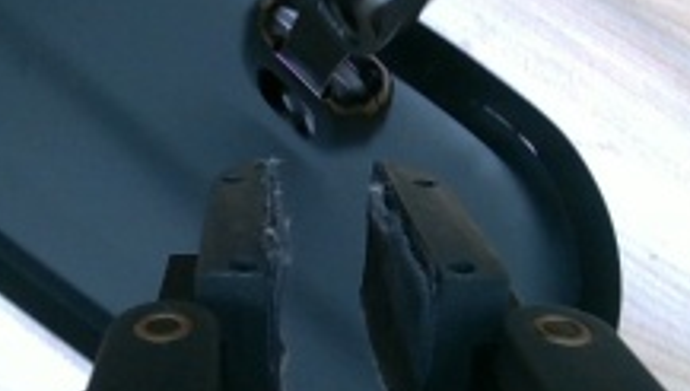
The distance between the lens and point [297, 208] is 25.4 centimetres.
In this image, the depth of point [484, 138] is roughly 26.0 centimetres.
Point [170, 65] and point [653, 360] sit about 20.8 centimetres from each other.
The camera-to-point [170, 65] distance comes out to 25.2 centimetres.
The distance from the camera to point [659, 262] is 26.7 centimetres.
